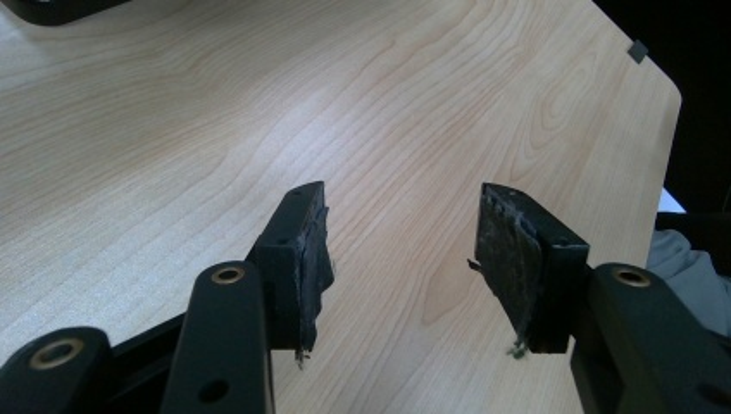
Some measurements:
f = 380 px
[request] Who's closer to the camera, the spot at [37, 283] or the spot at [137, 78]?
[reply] spot at [37, 283]
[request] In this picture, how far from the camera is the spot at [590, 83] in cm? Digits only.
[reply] 36.9
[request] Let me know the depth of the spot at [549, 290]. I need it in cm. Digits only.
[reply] 7.4
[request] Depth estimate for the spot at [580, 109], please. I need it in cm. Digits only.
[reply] 34.1
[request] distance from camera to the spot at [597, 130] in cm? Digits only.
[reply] 33.9
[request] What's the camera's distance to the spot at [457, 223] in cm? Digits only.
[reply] 22.6
